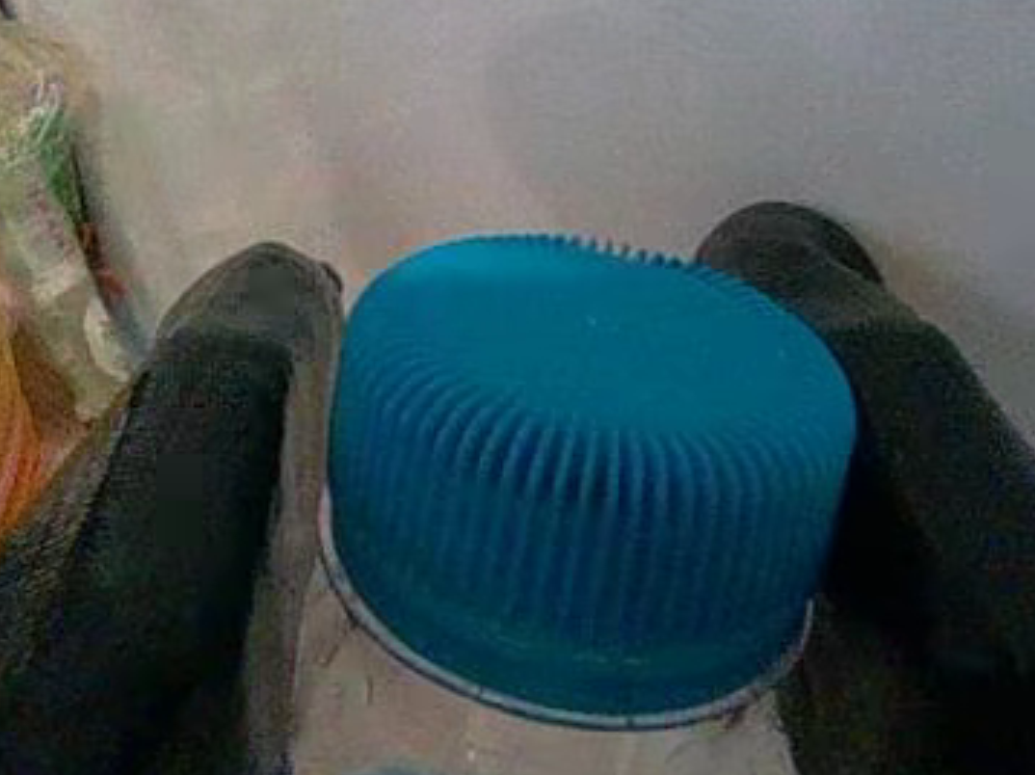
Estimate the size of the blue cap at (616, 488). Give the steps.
True size ≈ 2.9 cm
Edge pixels: (332, 437), (830, 527)
Apparent size = √((830 - 332)² + (527 - 437)²) = 506 px
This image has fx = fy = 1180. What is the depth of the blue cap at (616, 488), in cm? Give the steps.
Depth = focal length · true size / apparent size = 1180 · 2.9 / 506 = 6.8 cm
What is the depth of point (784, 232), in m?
0.09
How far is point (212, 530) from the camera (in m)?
0.06
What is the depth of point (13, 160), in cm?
28.7
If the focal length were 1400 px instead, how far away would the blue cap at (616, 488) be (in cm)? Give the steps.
Depth = focal length · true size / apparent size = 1400 · 2.9 / 506 = 8.0 cm
